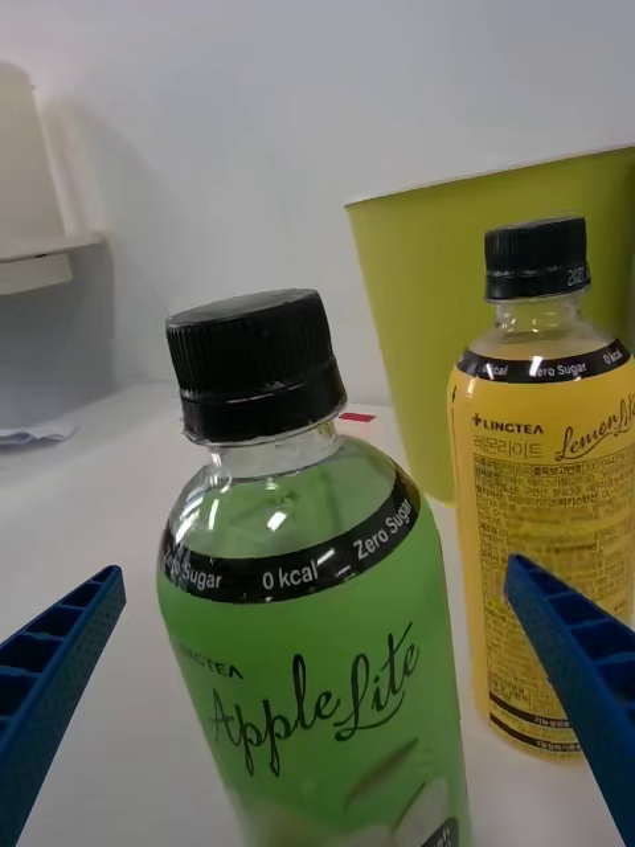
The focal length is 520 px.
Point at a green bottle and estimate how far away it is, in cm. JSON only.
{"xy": [311, 622], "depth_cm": 8.8}
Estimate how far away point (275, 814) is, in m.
0.106
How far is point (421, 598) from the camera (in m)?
0.098
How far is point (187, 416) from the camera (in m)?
0.098
